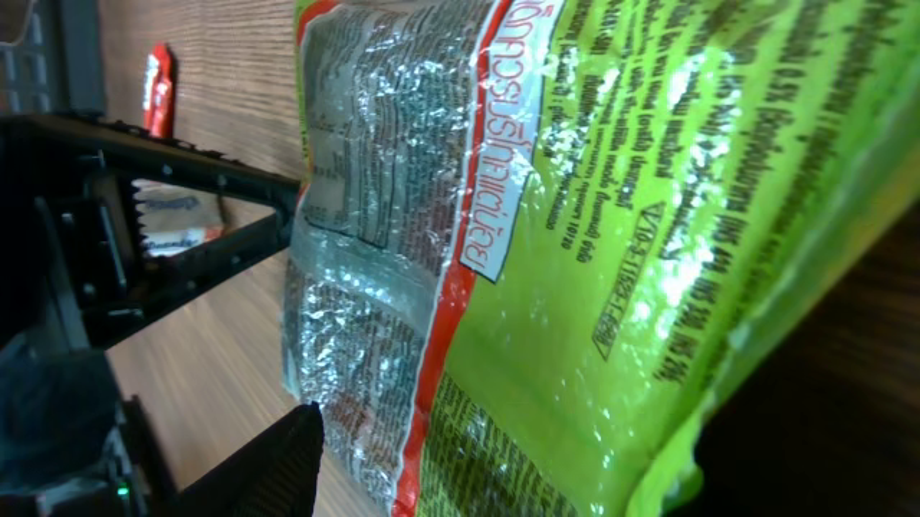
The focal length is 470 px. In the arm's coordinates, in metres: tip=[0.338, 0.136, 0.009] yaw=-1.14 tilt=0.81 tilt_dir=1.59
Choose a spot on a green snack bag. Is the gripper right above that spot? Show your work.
Green snack bag: pixel (608, 181)
Spot straight below the gripper: (454, 428)
Gap right in the picture ≈ 0.032 m
Gap up in the picture ≈ 0.049 m
Picture right, in the arm's axes = (cos(yaw), sin(yaw)) = (cos(-1.14), sin(-1.14)) = (0.418, -0.909)
Picture up, in the arm's axes = (-sin(yaw), cos(yaw)) = (0.909, 0.418)
Move = gap right * picture right + gap up * picture up = 0.032 * (0.418, -0.909) + 0.049 * (0.909, 0.418) = (0.058, -0.009) m
Target = tip + move = (0.338, 0.136) + (0.058, -0.009) = (0.396, 0.127) m
Length of the move = sqrt(0.058^2 + (-0.009)^2) = 0.059 m
Lined up (within 0.02 m)? 0.059 >= 0.02, so no
